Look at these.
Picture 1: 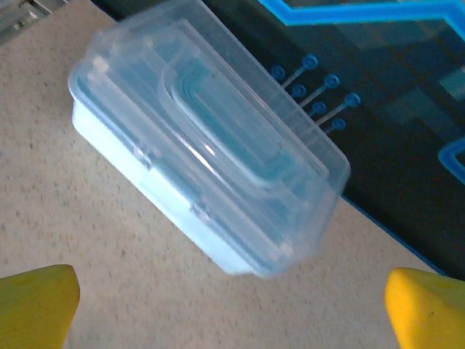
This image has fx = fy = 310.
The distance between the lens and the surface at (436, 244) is 55 cm.
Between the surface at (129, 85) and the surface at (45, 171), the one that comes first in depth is the surface at (129, 85).
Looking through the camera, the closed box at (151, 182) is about 27 cm away.
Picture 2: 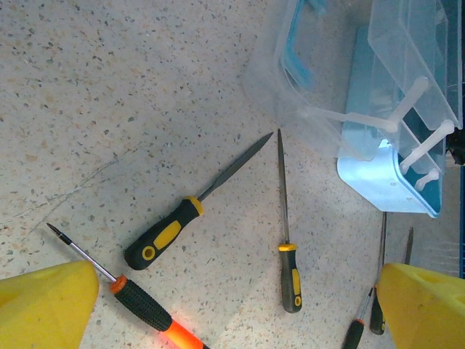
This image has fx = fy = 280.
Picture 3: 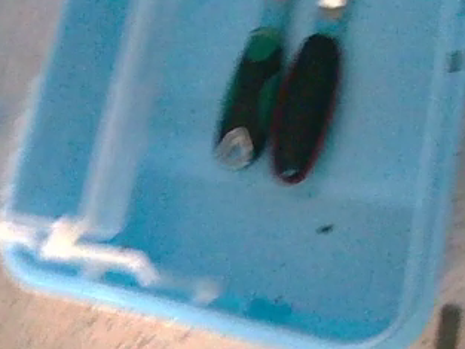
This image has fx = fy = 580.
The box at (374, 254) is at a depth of 24 cm.
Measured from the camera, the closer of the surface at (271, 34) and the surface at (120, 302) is the surface at (120, 302).
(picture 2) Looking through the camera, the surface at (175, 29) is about 22 cm away.
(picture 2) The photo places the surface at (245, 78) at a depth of 26 cm.
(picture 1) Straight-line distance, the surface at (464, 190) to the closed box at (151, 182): 43 cm.
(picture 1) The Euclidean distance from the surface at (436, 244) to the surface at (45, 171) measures 62 cm.
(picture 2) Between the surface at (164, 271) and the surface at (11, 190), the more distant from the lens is the surface at (164, 271).
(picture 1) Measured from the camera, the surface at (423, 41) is 31 cm away.
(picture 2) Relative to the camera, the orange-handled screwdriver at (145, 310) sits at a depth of 17 cm.
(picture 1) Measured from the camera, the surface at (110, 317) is 28 cm away.
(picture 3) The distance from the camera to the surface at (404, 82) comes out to 25 cm.
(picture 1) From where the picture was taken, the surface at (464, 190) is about 44 cm away.
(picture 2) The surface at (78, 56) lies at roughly 17 cm from the camera.
